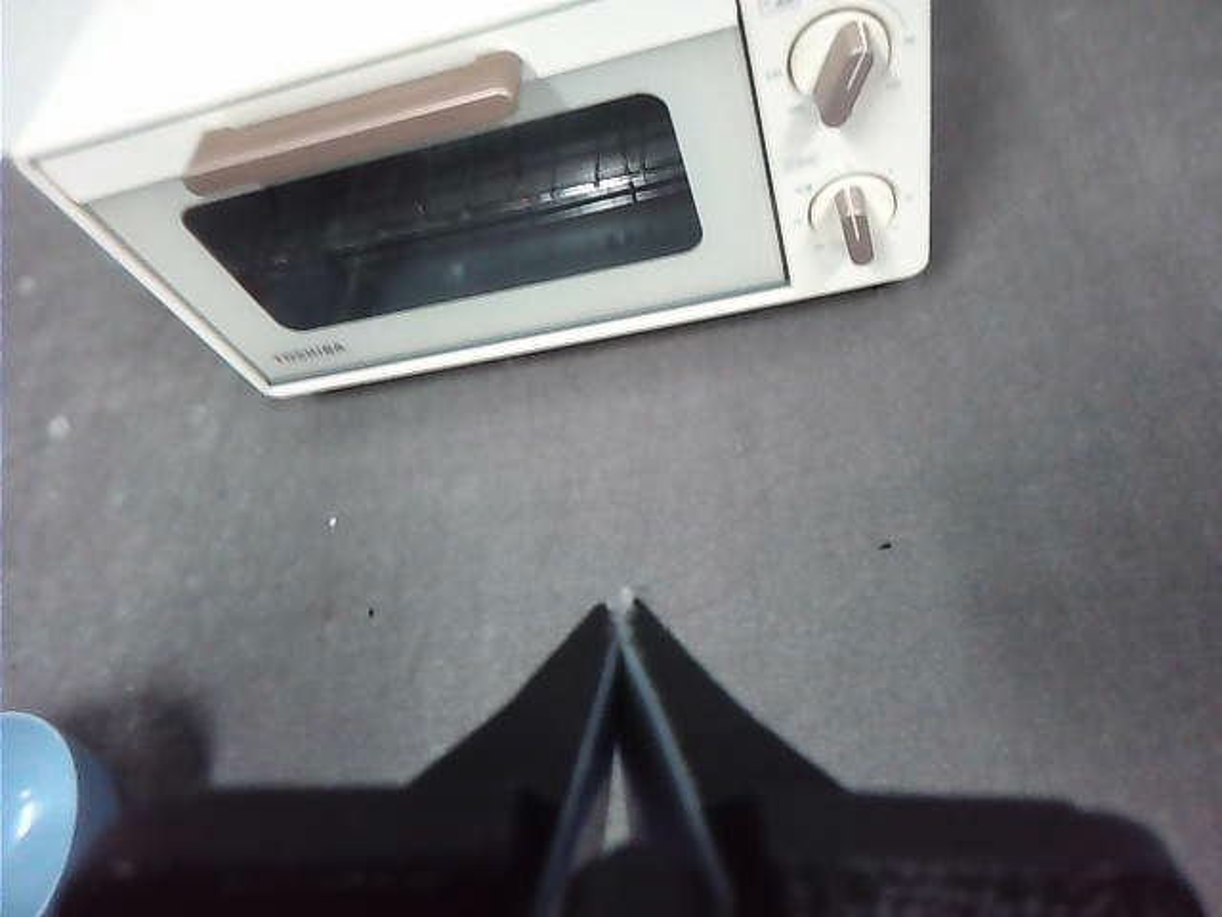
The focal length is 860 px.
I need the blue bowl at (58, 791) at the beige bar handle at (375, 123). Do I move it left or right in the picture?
right
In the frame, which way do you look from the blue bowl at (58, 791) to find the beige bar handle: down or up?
up
